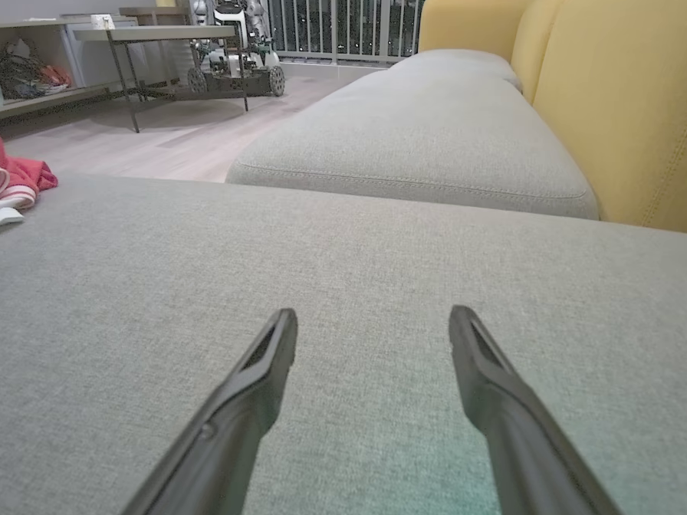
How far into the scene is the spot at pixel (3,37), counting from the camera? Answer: 6.5 ft.
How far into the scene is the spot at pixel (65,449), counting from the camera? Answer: 0.5 ft.
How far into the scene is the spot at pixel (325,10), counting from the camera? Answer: 10.9 ft.
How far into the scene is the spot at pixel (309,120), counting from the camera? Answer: 2.2 ft.
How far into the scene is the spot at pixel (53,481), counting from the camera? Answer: 0.4 ft.
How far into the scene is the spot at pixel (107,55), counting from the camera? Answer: 7.3 ft.
